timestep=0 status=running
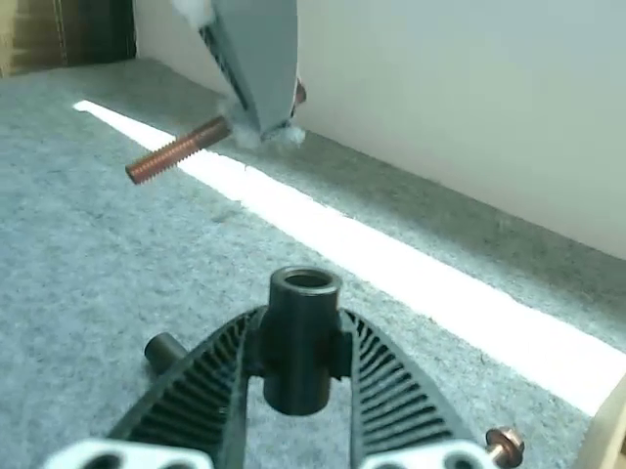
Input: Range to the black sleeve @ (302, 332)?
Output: That's 10.8 cm.
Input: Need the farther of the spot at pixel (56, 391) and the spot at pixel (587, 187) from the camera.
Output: The farther one is the spot at pixel (587, 187).
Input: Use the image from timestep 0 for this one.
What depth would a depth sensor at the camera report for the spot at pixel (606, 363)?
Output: 30.2 cm.
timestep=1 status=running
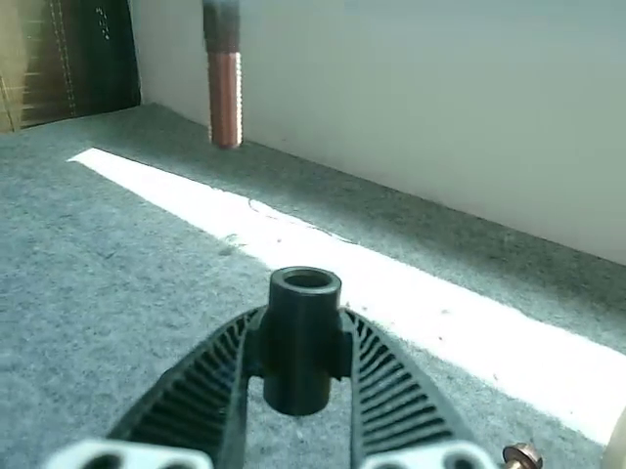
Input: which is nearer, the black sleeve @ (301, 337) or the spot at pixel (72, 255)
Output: Looks like the black sleeve @ (301, 337).
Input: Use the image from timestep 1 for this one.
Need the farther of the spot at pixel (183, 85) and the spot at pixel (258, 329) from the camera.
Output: The spot at pixel (183, 85) sits farther back.
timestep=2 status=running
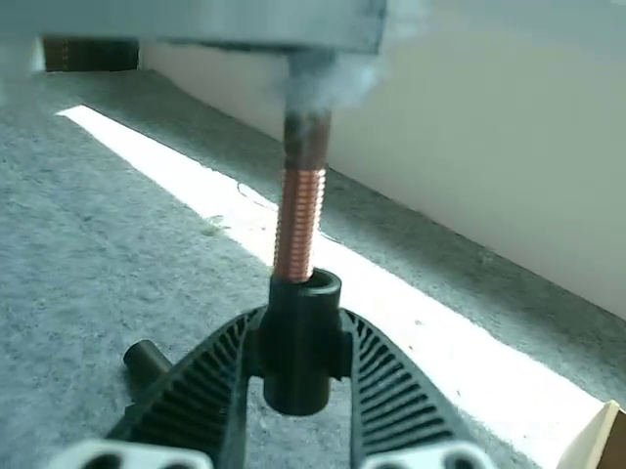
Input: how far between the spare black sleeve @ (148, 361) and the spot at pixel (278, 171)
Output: The distance is about 31.1 cm.
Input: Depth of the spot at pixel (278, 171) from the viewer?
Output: It's roughly 51.2 cm from the lens.
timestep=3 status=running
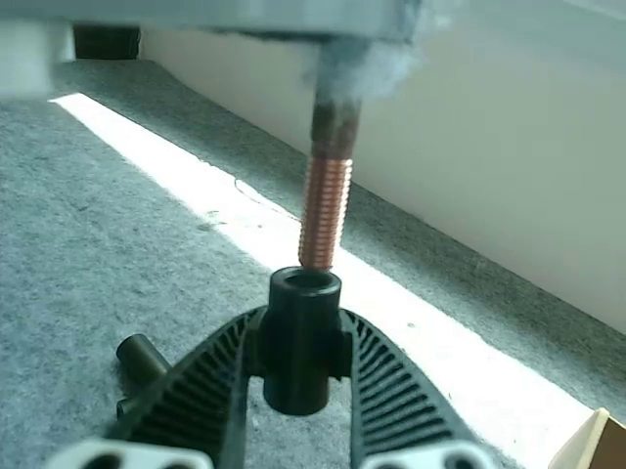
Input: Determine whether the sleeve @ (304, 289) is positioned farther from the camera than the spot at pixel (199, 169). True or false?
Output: False.
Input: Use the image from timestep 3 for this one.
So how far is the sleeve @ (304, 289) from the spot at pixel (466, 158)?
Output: The distance is about 39.5 cm.
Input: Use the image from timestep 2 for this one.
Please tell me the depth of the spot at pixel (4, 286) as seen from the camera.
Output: Depth: 27.7 cm.
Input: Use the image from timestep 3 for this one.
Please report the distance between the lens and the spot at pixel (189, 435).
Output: About 7.9 cm from the camera.
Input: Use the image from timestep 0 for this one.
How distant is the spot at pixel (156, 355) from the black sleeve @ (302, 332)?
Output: Roughly 16.6 cm.
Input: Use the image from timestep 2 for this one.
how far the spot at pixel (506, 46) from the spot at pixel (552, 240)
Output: About 19.1 cm apart.
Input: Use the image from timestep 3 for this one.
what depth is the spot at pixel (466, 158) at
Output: About 45.9 cm from the camera.
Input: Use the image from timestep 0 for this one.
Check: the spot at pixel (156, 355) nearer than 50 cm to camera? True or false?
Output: True.
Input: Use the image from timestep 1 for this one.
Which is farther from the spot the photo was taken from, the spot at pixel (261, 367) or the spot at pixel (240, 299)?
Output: Looks like the spot at pixel (240, 299).
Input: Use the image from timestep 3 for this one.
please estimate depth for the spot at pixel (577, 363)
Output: I'd say 36.2 cm.
